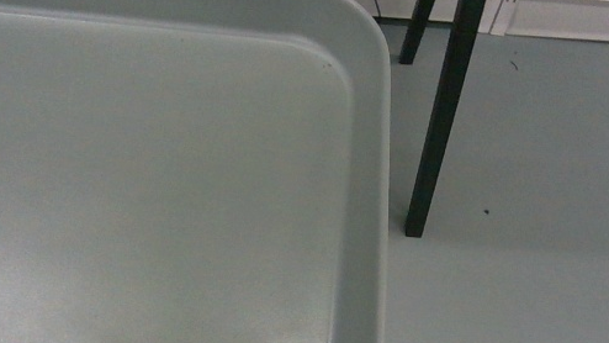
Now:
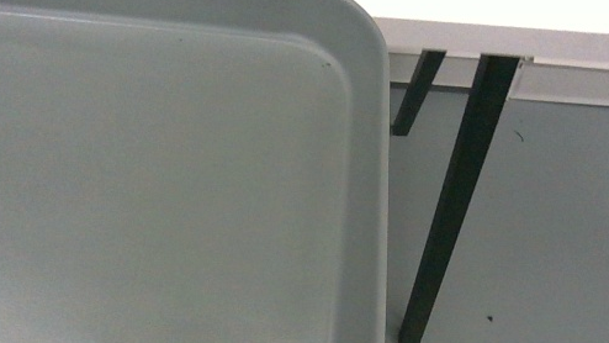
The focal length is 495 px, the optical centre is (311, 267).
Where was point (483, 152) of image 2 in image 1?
[475, 26]
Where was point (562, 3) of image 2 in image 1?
out of view
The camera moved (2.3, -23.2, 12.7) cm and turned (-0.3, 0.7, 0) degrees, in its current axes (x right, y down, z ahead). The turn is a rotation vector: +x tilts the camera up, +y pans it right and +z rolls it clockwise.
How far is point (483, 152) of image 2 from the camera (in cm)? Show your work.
Same point in image 1: (475, 26)
Lens distortion: small
Without the rotation = (475, 26) rotated by (0.3, -0.7, 0) degrees = (469, 24)
Disparity in y = 24 - 152 = -128 px
Pixels from centre = 24 - 267 = -243 px
Depth = (focal length * move down - pixels from centre * move ahead) / disparity = (495 * (-23.2) - (-243) * 12.7) / (-128) = (-11484 - (-3086.1)) / (-128) = -8397.9 / (-128) = 65.6 cm
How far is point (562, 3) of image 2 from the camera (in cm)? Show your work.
Same point in image 1: out of view, so can't triangulate
Estimated depth: about 30.7 cm
